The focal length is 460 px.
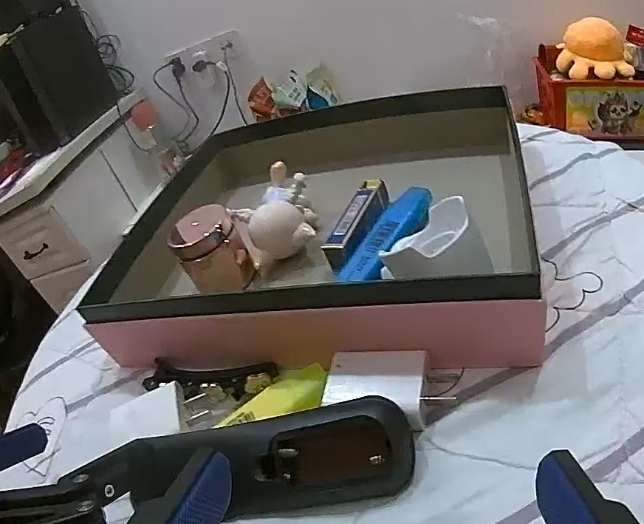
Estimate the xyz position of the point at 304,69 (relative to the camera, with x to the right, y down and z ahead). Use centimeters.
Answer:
(-6.1, -54.3, 120.8)

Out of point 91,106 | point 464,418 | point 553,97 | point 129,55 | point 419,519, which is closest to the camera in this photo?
point 419,519

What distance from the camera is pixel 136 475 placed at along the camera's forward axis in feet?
0.56

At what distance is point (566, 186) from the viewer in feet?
0.98

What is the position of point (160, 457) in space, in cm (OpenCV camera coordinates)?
(-7.8, 8.8, 19.1)

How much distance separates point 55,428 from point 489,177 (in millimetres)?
377

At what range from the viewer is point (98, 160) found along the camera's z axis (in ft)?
3.75

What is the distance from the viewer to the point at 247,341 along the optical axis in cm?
24.5

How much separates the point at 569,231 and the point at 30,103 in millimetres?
1296

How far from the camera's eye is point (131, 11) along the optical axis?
1159mm

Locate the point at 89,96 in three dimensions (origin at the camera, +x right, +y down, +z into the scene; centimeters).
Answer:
(-68.1, -50.2, 114.9)

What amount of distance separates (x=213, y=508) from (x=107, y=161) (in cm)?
127.7

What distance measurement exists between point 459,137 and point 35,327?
194.6cm

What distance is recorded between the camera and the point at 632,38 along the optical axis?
871mm

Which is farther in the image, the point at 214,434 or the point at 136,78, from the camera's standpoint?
the point at 136,78

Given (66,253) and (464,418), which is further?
(66,253)

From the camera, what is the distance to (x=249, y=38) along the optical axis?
1173 millimetres

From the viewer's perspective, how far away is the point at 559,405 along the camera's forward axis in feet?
0.59

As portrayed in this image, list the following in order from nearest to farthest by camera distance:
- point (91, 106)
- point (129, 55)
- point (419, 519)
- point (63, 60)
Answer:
1. point (419, 519)
2. point (63, 60)
3. point (91, 106)
4. point (129, 55)

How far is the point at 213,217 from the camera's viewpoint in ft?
0.98

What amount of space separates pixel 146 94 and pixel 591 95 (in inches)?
49.43

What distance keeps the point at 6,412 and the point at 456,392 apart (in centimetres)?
193.2

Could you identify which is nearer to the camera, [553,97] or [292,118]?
[292,118]
